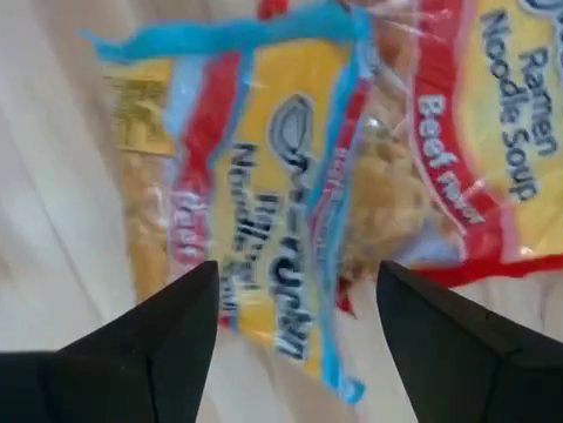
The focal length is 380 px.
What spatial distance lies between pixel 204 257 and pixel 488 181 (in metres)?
0.108

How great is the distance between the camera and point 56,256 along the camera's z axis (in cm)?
21.0

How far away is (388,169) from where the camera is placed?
5.62 inches

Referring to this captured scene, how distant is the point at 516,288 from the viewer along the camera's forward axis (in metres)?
0.182

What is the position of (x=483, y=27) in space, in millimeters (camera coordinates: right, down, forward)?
(68, -62, 130)

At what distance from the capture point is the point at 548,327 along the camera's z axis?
185 mm

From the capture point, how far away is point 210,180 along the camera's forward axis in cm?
13.2

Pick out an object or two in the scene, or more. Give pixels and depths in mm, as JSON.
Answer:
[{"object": "red-banded beef packet", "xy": [520, 153], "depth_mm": 137}, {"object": "blue-banded packet", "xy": [272, 201], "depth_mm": 128}]

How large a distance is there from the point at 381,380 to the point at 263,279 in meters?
0.114

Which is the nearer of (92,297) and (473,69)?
(473,69)

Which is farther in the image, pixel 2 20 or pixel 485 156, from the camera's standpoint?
pixel 2 20

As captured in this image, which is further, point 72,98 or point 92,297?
point 92,297

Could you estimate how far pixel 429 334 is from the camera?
0.258 feet

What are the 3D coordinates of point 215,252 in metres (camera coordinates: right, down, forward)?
(-0.025, 0.015, 0.140)

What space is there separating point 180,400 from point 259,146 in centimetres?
7.9

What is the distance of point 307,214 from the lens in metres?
0.127

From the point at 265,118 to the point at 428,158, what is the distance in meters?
0.063

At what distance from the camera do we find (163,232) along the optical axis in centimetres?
14.5
